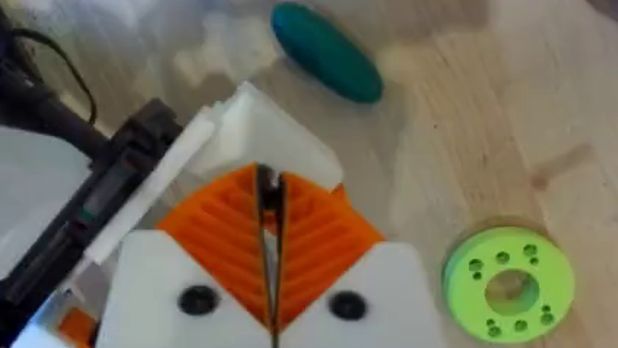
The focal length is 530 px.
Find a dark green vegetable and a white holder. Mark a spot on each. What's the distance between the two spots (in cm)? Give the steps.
Dark green vegetable: pixel (326, 48), depth ≈ 33.7 cm
White holder: pixel (259, 136), depth ≈ 20.1 cm
Offset in the image plane ≈ 7.3 cm
Depth offset = 33.7 − 20.1 = 13.6 cm
Distance = √(offset in the image plane² + depth offset²) = √(7.3² + 13.6²) = 15.4 cm
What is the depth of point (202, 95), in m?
0.383
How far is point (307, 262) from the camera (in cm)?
14.6
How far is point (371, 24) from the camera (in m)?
0.361
